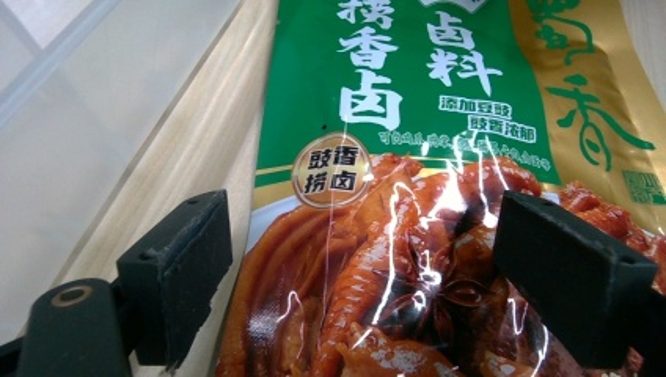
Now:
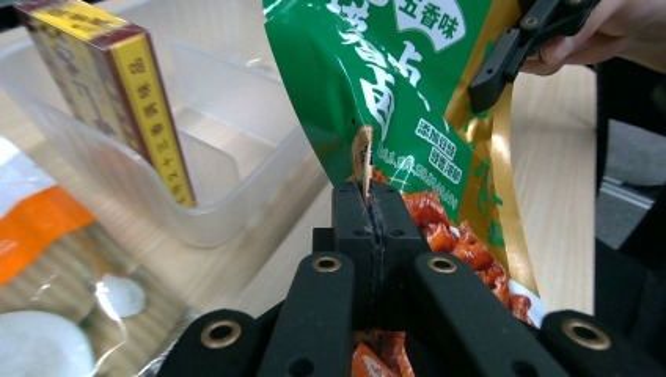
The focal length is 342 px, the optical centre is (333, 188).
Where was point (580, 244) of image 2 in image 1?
out of view
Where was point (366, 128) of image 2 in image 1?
moved
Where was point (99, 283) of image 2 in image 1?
out of view
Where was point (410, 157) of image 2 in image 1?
moved
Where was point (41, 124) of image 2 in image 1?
out of view
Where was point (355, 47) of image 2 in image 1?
moved
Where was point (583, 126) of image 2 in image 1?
out of view
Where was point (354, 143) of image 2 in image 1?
moved
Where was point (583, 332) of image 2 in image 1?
on the gripper
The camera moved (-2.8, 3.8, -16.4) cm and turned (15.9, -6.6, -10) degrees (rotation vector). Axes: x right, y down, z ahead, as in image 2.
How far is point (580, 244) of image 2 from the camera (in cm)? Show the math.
Match in image 1: out of view, so can't triangulate
Depth: about 25.6 cm
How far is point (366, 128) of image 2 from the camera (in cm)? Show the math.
Match in image 1: it moved, so can't triangulate
Depth: about 11.3 cm
